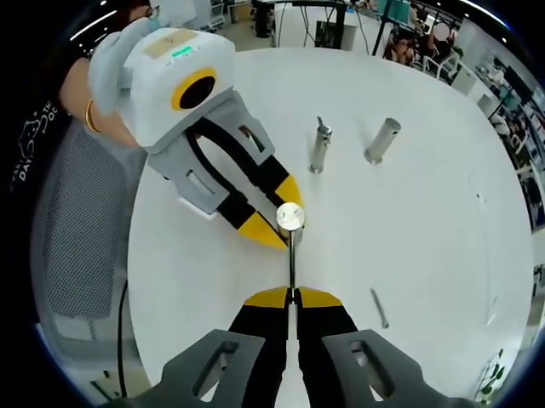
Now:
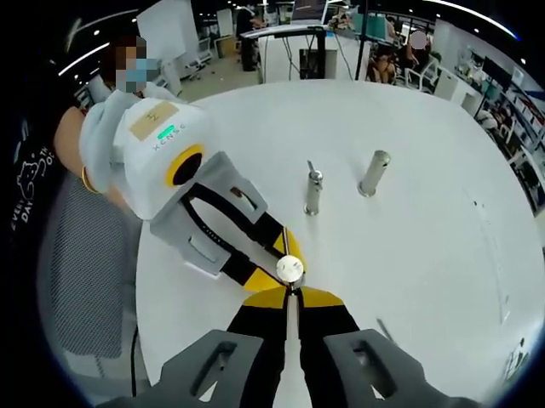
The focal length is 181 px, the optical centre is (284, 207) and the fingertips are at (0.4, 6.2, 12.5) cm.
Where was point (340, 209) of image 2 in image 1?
[344, 170]
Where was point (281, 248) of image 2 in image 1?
[283, 195]
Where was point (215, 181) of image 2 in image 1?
[224, 117]
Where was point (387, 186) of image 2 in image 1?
[394, 157]
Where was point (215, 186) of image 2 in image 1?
[222, 122]
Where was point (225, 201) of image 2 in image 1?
[231, 138]
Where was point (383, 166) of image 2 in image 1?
[393, 134]
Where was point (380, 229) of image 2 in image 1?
[383, 197]
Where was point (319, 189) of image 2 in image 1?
[327, 144]
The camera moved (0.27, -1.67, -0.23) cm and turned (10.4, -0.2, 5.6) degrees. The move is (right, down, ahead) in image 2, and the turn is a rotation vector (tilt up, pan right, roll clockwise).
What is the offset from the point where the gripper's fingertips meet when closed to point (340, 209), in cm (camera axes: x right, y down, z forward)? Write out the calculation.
Same point in image 1: (344, 170)
Lens distortion: too large to triangulate
Estimated depth ≈ 21.1 cm
Right of the camera ≈ 6.8 cm
Down from the camera ≈ 0.3 cm
From the fingertips = (right, down, depth) - fingertips = (6.8, 0.3, 21.1) - (0.4, 6.2, 12.5) = (6.4, -5.9, 8.6) cm
Is that point where the fingertips would close? no
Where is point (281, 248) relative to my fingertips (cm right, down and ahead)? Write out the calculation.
Same point in image 1: (283, 195)
Lens distortion: small
Without the rotation = (283, 195) rotated by (-10.4, 0.2, -5.6) degrees = (284, 228)
Disparity in y = 228 - 248 = -20 px
Pixels from centre = 228 - 207 = 21 px
Depth = (focal length × move down - pixels from centre × move ahead) / disparity = (181 × (-1.67) - 21 × (-0.23)) / (-20) = (-302.27 - (-4.83)) / (-20) = -297.44 / (-20) = 14.9 cm
Right of the camera ≈ -0.2 cm
Down from the camera ≈ 3.5 cm
From the fingertips = (right, down, depth) - fingertips = (-0.2, 3.5, 14.9) - (0.4, 6.2, 12.5) = (-0.6, -2.7, 2.4) cm
Is that point where the fingertips would close? no
